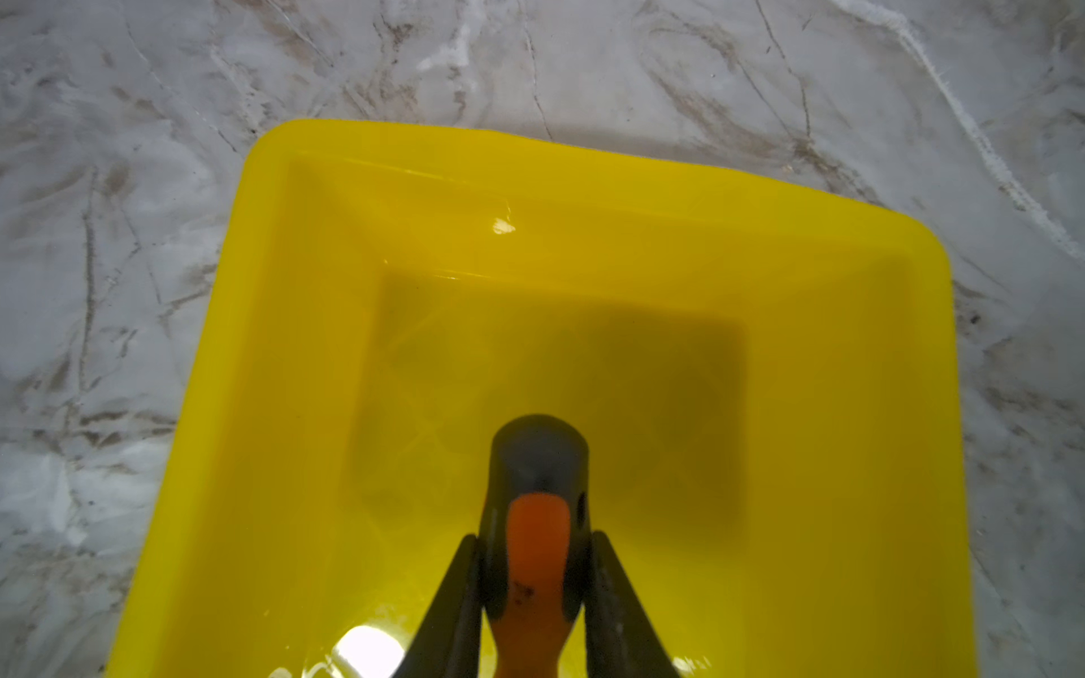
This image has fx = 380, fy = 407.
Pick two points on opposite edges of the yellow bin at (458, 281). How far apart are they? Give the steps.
Actual size ≈ 17.8 cm
Opposite edges: (186, 399), (957, 399)
Apparent size = 957 - 186 = 771 px
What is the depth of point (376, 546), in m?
0.142
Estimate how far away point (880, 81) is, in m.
0.200
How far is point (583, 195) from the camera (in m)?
0.098
